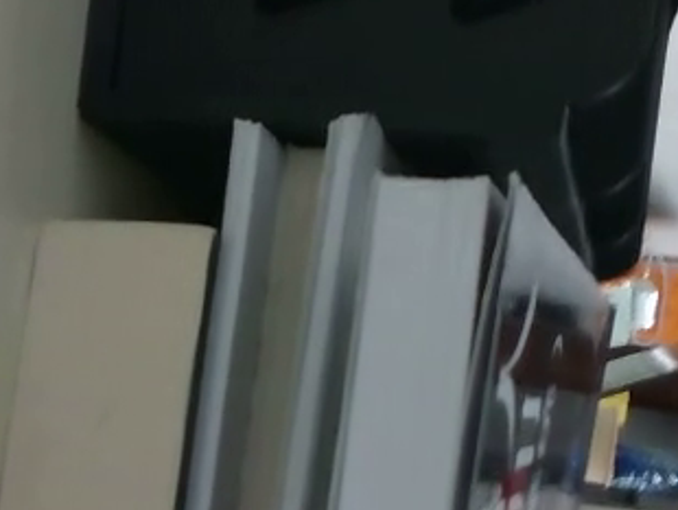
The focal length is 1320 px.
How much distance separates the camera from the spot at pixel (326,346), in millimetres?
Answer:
229 millimetres
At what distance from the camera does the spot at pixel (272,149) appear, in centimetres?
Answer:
24.8 centimetres
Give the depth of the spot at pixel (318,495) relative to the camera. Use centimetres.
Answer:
22.8 centimetres
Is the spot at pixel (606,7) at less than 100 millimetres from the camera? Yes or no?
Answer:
no
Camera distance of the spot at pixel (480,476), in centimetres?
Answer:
22.6 centimetres
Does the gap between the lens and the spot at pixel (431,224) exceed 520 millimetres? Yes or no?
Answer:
no
